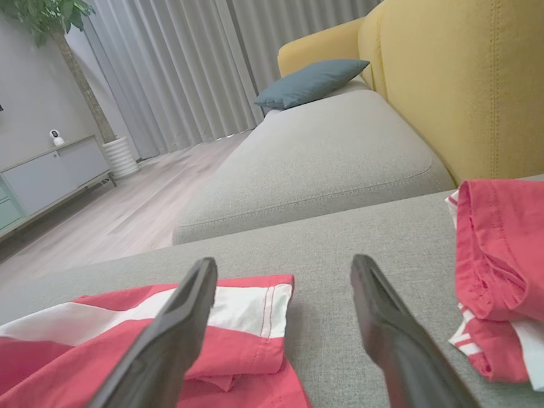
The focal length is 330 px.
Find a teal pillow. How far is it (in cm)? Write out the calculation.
Position in the image: (307, 85)
Opposite edges: (262, 106), (360, 60)
Size in pixels = √((360 - 262)² + (106 - 60)²) = 108 px
Real size ≈ 53.1 cm
Distance from the camera = focal length · real size / size in pixels = 330 · 53.1 / 108 = 162.2 cm
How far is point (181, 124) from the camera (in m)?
3.872
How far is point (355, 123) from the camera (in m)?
0.871
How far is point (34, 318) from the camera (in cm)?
24.4
